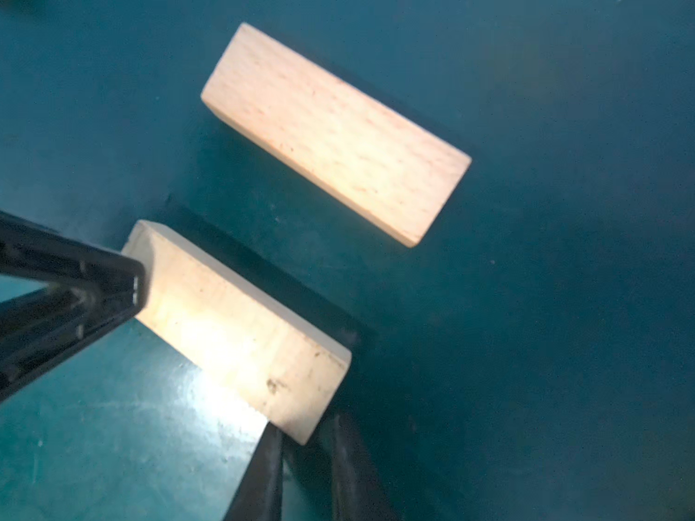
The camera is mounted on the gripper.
**Question:** Tell me the width of the pale plank at pixel (392, 171) in the real world. I need it in cm. Return JSON.
**Answer:** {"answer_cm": 2.6}

**Question:** What is the length of the pale plank at pixel (392, 171) at its widest or tallest, whichever is longer? I need it in cm. Return JSON.
**Answer:** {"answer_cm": 7.6}

